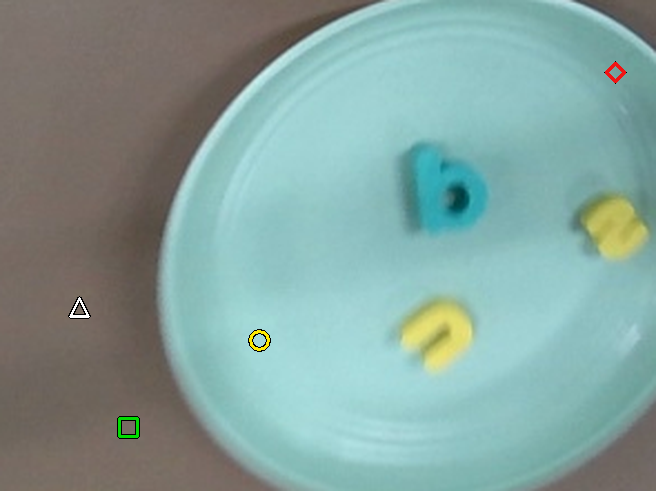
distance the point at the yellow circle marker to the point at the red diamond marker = 15 cm.
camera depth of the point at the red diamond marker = 28 cm.
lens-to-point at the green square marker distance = 33 cm.
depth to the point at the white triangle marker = 31 cm.
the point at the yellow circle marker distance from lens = 31 cm.
